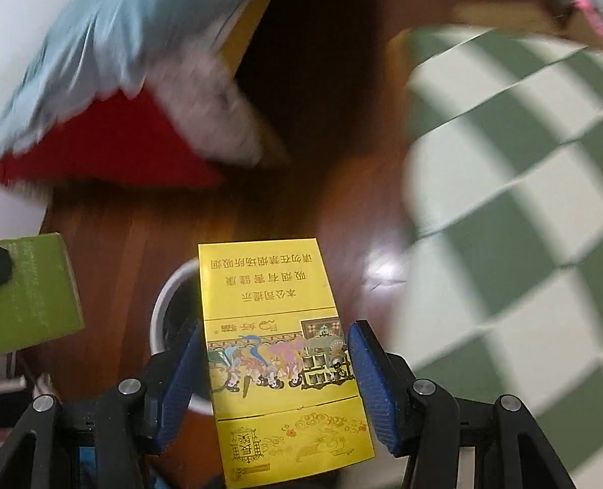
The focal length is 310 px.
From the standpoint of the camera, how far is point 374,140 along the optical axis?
73.0cm

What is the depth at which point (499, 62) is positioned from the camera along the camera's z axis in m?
0.219

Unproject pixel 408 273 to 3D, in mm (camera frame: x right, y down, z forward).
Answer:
(76, 20, 209)

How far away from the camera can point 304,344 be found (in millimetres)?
111

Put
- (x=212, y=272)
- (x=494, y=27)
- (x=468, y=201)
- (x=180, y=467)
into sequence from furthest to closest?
1. (x=180, y=467)
2. (x=494, y=27)
3. (x=468, y=201)
4. (x=212, y=272)

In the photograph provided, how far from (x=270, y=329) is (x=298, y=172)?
70.7cm

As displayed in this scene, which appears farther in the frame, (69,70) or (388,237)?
(388,237)

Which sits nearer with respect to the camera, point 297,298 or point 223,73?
point 297,298

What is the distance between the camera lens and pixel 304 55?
92.8cm

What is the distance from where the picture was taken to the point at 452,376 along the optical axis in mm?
169

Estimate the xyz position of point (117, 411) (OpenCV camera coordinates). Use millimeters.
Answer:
(-45, 42, 59)

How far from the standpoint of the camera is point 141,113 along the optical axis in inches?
20.59

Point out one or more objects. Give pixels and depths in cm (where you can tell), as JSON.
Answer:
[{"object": "green carton", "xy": [22, 297]}, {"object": "yellow cigarette box", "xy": [279, 337], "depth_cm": 11.0}]

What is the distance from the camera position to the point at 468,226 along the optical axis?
195mm

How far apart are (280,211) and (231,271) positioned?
0.658m

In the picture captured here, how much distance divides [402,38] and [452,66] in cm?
9.8

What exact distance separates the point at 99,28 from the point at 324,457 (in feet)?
1.718

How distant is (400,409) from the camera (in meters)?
0.069
